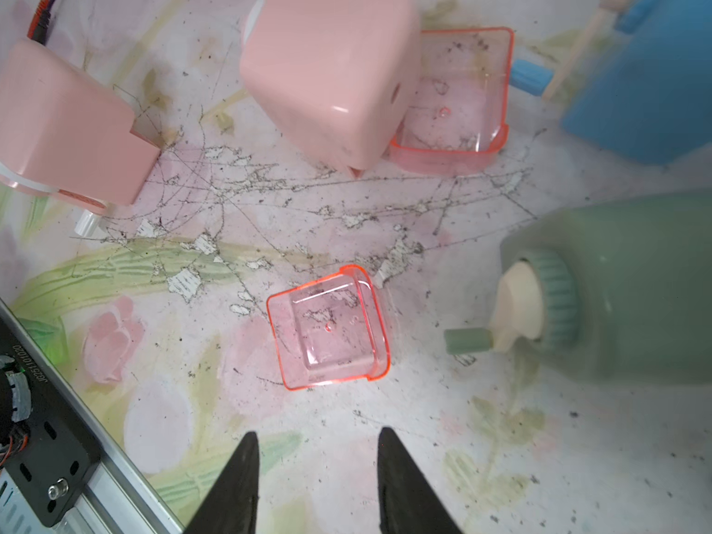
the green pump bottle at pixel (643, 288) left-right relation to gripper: right
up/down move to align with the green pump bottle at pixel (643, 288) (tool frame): 5 cm up
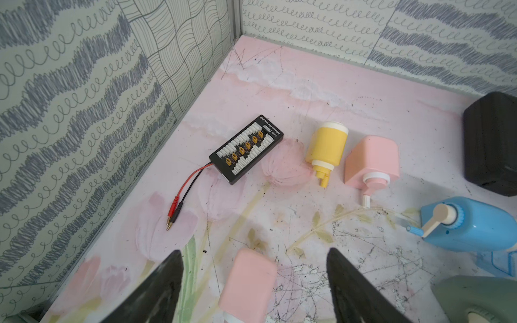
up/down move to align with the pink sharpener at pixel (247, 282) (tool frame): 12 cm down
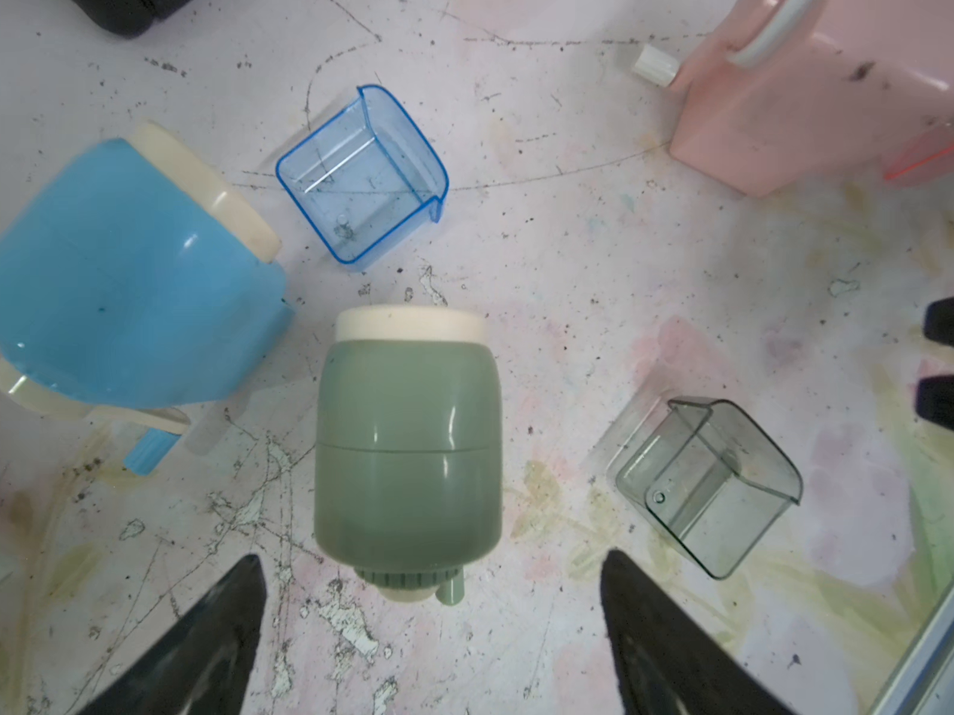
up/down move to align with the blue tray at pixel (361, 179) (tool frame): 7 cm up
